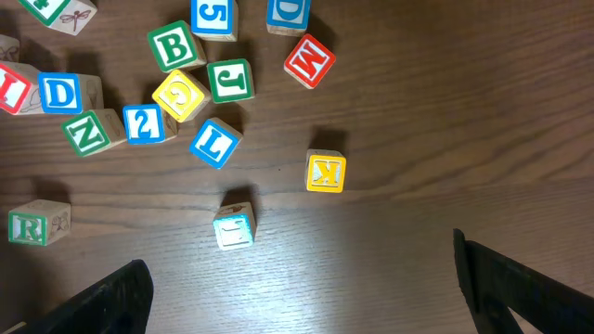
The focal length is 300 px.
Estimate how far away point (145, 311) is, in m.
0.09
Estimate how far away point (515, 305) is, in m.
0.07
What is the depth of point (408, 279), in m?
0.31
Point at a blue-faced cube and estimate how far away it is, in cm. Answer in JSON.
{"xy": [234, 222], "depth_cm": 25.4}
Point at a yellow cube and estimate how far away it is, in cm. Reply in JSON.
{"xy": [182, 96], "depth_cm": 23.1}
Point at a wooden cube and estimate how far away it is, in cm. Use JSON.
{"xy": [40, 222], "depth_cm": 24.8}
